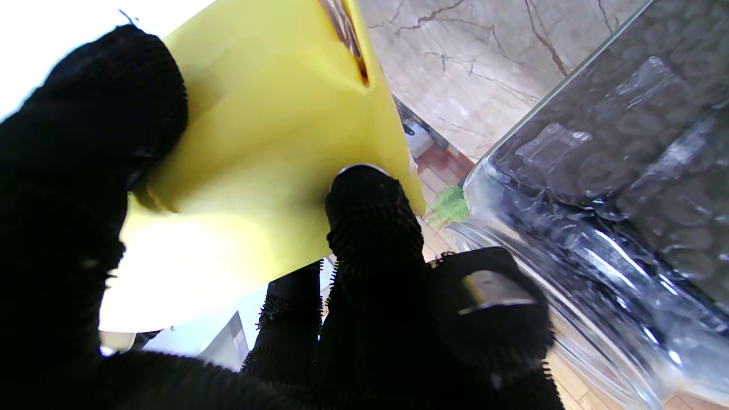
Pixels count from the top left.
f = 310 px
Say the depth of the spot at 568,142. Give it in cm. Around 9.7cm.
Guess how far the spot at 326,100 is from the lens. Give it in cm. Around 8.4cm.
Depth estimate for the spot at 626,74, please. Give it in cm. Around 10.0cm.
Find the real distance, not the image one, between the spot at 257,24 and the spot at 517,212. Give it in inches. Around 3.9in.
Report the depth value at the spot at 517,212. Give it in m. Around 0.107m.
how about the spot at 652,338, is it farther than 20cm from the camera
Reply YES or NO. NO.
